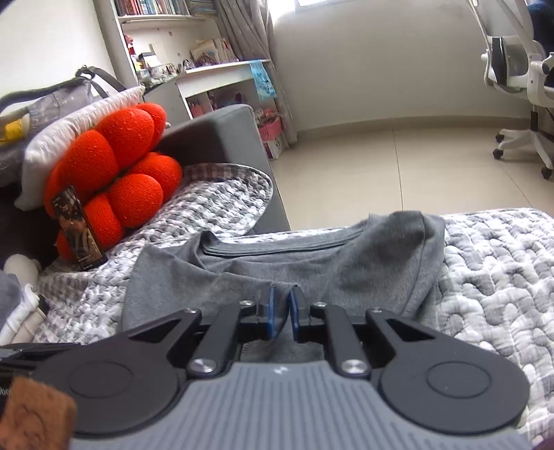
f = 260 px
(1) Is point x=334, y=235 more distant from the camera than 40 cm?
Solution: No
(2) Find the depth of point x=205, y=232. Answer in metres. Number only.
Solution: 0.294
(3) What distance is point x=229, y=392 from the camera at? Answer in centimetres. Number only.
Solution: 5.0
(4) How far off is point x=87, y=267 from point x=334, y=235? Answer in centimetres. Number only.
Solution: 45.4
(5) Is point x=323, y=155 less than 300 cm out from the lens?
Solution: Yes
